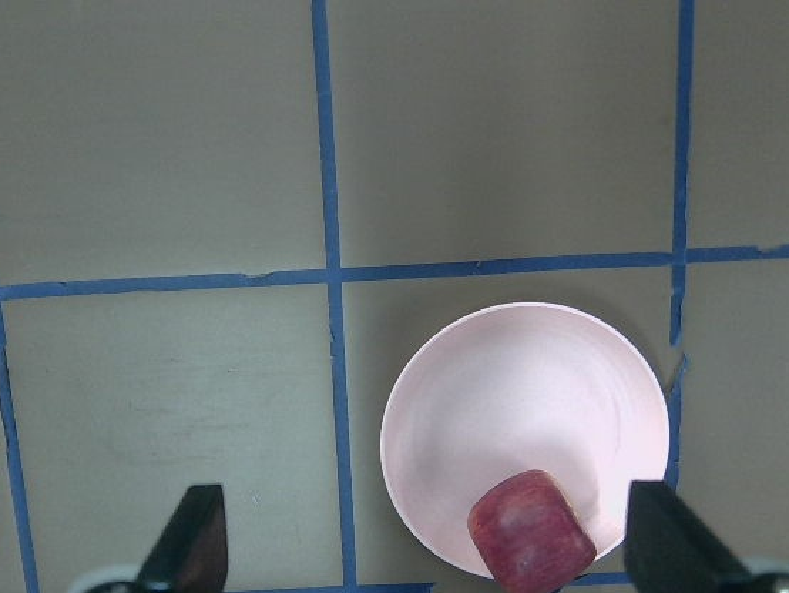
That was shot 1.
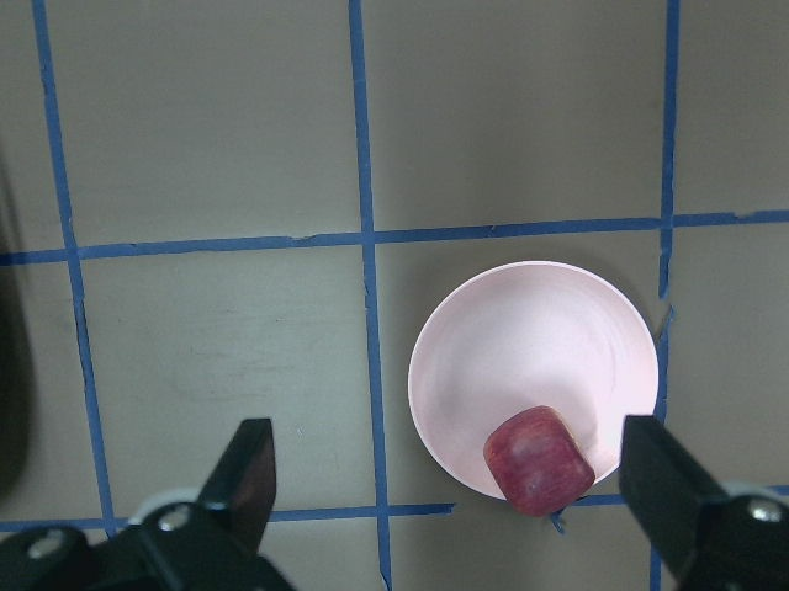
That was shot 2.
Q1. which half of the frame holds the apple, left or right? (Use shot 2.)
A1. Right.

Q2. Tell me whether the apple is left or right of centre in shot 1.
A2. Right.

